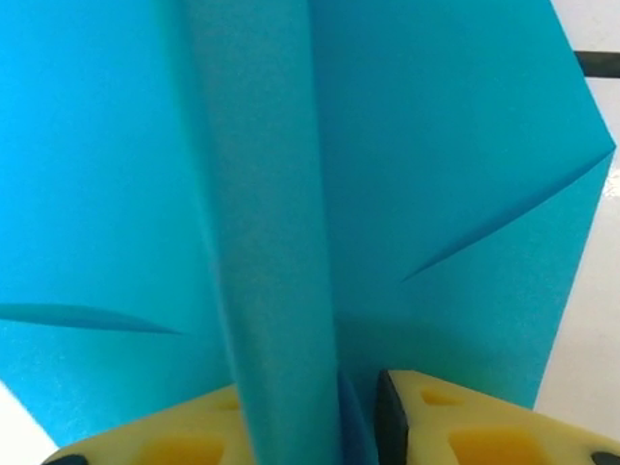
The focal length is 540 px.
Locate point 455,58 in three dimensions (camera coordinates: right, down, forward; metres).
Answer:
(0.023, -0.027, 0.081)

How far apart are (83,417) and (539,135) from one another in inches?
3.66

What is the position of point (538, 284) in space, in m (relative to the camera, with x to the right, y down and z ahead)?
(0.038, 0.009, 0.088)

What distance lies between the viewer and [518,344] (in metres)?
0.090

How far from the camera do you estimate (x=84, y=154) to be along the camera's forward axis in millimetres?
90

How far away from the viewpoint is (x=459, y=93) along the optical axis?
0.082 m

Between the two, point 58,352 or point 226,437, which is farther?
point 58,352

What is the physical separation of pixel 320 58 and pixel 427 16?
0.69 inches

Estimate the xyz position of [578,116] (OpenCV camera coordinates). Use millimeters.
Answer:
(43, -18, 82)

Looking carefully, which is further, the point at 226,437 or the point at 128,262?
the point at 128,262

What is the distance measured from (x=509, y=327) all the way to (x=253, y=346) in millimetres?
51

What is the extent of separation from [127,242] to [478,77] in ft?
0.209

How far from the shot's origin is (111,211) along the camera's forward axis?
0.091 metres

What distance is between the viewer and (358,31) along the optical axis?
8.0 cm

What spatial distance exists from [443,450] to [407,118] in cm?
4.8

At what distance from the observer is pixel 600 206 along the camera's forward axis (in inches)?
3.38

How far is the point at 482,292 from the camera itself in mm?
88

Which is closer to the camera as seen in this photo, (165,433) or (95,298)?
(165,433)

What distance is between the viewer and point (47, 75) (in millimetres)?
88

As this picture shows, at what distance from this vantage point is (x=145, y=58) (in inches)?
3.37
